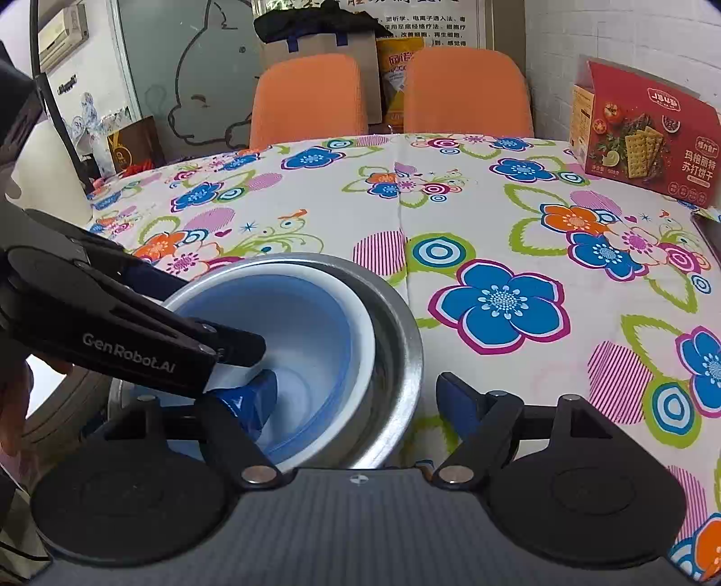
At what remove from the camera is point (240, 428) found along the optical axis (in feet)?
0.236

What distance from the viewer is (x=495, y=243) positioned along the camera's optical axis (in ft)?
0.810

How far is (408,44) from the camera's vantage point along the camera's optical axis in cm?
100.4

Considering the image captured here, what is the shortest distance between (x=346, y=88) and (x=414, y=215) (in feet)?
2.274

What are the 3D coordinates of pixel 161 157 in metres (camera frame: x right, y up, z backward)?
(-1.055, 0.724, -1.454)

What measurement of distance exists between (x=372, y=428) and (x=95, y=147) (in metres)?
2.396

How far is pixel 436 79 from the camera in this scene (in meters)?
0.767

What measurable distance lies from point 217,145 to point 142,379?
1710mm

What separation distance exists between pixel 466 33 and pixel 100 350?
56.85 inches

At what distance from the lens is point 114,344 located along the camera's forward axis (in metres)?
0.084

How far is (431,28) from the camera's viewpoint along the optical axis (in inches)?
38.43

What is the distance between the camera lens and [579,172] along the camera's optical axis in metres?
0.347

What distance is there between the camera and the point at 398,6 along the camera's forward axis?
3.048 feet

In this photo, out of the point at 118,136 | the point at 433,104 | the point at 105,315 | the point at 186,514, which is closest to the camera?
the point at 186,514

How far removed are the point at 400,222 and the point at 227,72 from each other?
148.2 cm

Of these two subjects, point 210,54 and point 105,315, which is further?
point 210,54

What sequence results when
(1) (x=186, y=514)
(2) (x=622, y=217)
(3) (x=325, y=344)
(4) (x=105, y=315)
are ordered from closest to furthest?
(1) (x=186, y=514) < (4) (x=105, y=315) < (3) (x=325, y=344) < (2) (x=622, y=217)

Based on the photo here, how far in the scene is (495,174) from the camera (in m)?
0.348

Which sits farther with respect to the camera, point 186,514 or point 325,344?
point 325,344

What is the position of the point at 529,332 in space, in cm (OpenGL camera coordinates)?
(9.8, -2.2, -17.8)

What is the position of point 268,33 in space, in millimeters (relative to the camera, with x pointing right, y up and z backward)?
(-337, 950, -919)

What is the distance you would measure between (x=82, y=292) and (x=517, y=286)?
0.764ft

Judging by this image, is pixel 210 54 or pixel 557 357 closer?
pixel 557 357
